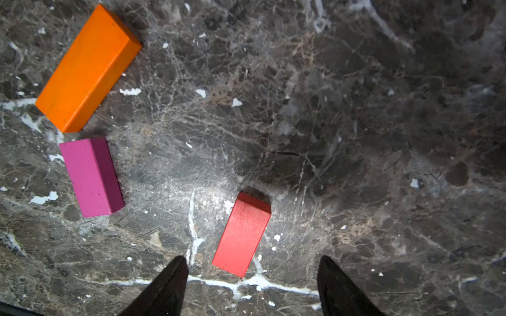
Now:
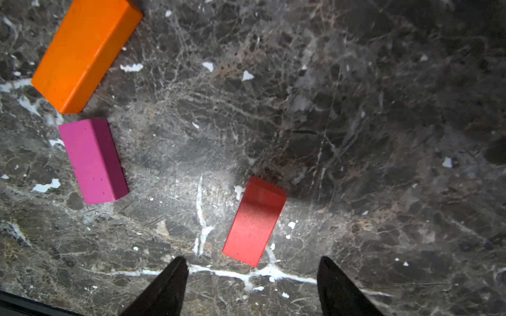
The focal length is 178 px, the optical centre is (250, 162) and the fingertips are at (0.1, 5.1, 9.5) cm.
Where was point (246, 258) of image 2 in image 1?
[234, 268]
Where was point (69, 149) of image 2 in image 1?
[68, 165]
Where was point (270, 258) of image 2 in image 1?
[257, 269]
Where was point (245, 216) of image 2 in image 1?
[234, 229]
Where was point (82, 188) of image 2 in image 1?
[80, 201]
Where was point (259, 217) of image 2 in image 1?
[247, 231]
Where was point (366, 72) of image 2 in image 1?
[342, 102]
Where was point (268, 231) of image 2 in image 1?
[255, 243]
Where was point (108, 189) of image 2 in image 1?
[105, 203]
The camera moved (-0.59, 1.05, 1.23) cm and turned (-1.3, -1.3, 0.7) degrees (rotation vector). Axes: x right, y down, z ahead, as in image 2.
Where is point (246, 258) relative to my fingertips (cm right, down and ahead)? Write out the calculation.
In image 1: (234, 268)
Lens distortion: small
With the camera's turn undone = (234, 268) rotated by (1.3, 1.3, -0.7) degrees = (239, 263)
Parallax in x = 239 - 246 = -7 px, too small to triangulate
Depth ≈ 13.8 cm
Right of the camera ≈ -0.3 cm
Down from the camera ≈ 7.0 cm
Offset = (right, down, depth) - fingertips = (-0.3, 7.0, 13.8) - (0.1, 5.1, 9.5) = (-0.4, 1.9, 4.3) cm
If I closed now, would that point be between the fingertips? no
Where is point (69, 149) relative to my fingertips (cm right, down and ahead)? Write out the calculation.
In image 1: (68, 165)
Lens distortion: small, but non-square pixels can throw off triangulation
Depth ≈ 13.5 cm
Right of the camera = (x - centre x) × depth / focal length = (69 - 250) × 13.5 / 178 = -13.7 cm
Down from the camera = (y - centre y) × depth / focal length = (149 - 162) × 13.5 / 178 = -1.0 cm
Offset = (right, down, depth) - fingertips = (-13.7, -1.0, 13.5) - (0.1, 5.1, 9.5) = (-13.8, -6.1, 4.0) cm
If I closed now, would that point be between the fingertips? no
